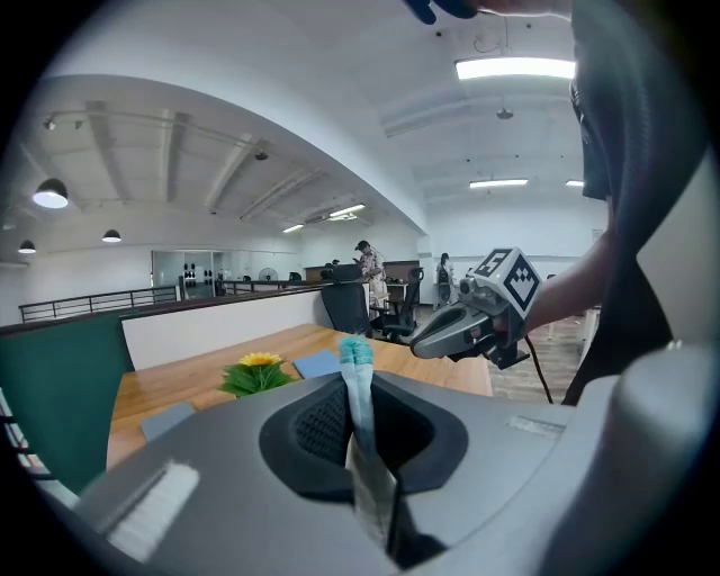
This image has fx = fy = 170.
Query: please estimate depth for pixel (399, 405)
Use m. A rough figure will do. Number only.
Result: 0.07
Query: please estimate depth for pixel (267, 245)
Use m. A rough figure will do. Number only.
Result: 5.41
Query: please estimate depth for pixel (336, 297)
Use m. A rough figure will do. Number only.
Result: 1.19
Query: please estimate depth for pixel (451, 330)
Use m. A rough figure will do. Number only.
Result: 0.20
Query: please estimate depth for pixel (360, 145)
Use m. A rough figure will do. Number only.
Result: 1.71
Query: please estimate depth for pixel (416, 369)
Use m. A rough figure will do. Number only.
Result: 0.53
